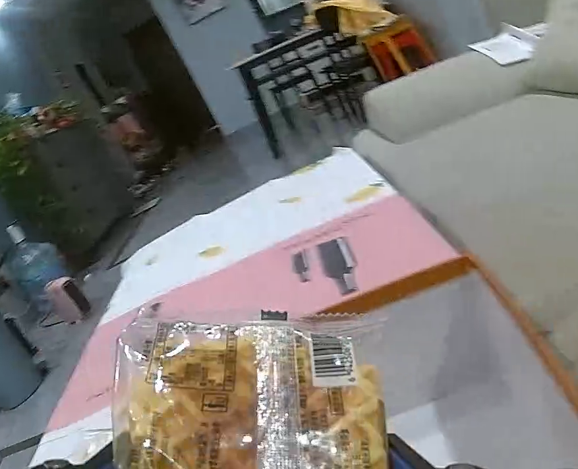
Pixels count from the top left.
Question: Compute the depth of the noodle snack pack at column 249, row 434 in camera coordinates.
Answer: About 0.106 m.

